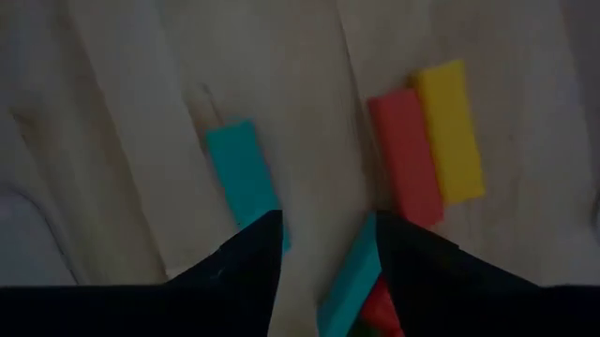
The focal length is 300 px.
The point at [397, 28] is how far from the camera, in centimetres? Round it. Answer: 16 centimetres from the camera.
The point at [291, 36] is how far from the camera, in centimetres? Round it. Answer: 16 centimetres from the camera.
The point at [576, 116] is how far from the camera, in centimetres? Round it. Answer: 18 centimetres from the camera.
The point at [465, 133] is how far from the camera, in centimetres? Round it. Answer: 16 centimetres from the camera.
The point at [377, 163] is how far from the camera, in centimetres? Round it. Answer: 18 centimetres from the camera.
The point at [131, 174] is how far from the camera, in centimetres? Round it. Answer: 17 centimetres from the camera.
